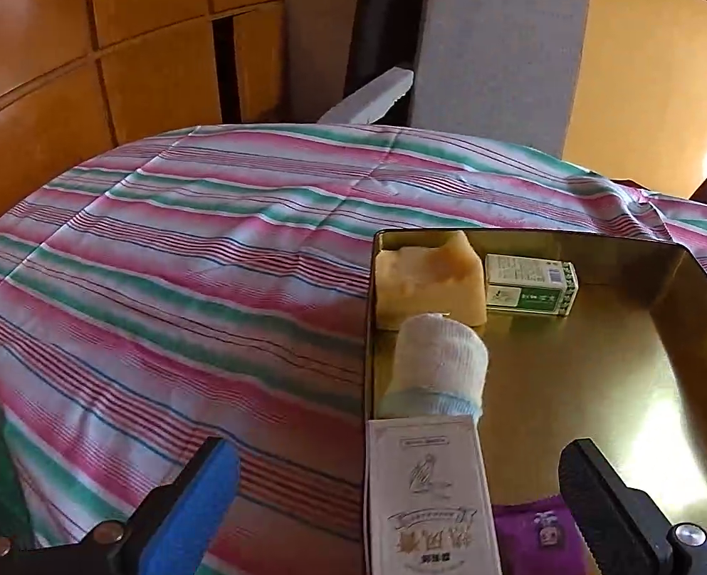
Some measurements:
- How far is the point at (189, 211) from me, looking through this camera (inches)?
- 18.2 inches.
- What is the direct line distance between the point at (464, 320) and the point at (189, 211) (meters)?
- 0.327 meters.
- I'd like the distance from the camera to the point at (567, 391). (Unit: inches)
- 10.3 inches.
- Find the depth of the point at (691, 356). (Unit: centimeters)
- 27.4 centimeters.
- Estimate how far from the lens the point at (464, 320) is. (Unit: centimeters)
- 29.9 centimeters.
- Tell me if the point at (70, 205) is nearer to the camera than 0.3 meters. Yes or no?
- No.
